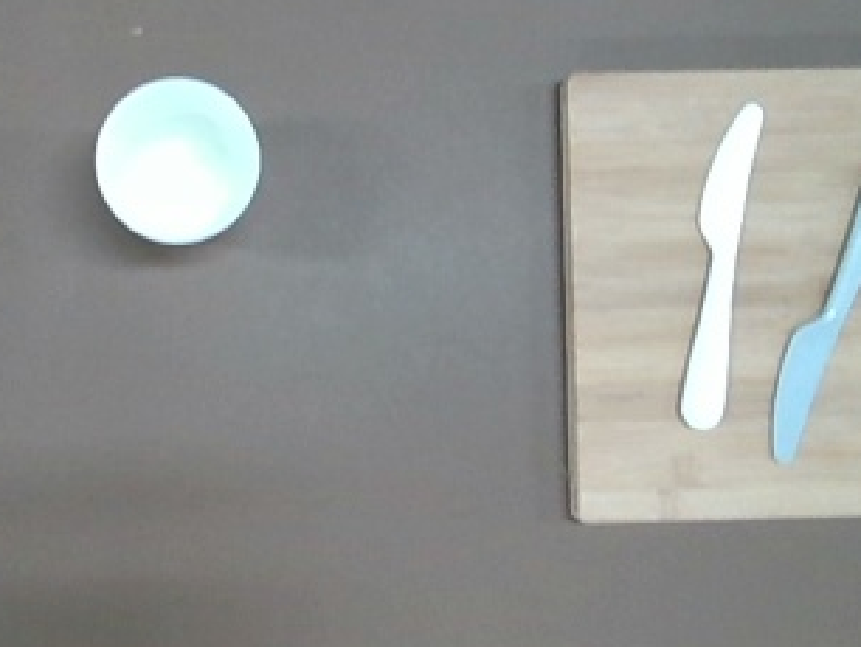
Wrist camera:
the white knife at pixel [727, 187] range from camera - 57.3 centimetres
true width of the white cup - 7.8 centimetres
